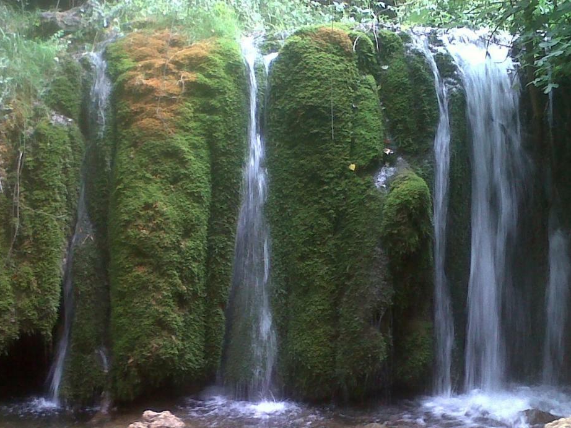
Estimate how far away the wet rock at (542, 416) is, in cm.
525.4
